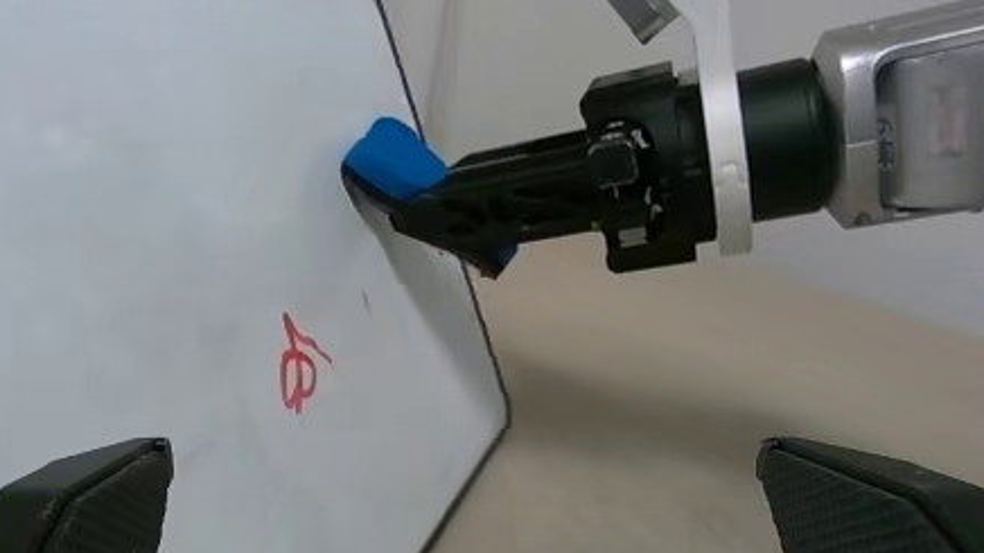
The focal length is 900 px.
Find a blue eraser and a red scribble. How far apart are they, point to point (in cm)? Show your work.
Blue eraser: pixel (396, 161), depth: about 29.8 cm
Red scribble: pixel (299, 369), depth: about 25.2 cm
Gap in the image plane: about 7.6 cm
Depth gap = 29.8 - 25.2 = 4.6 cm
Total distance = sqrt(gap in the image plane^2 + depth gap^2) = sqrt(7.6^2 + 4.6^2) = 8.9 cm
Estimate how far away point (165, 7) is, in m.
0.22
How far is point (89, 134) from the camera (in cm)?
19.2
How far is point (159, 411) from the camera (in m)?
0.20
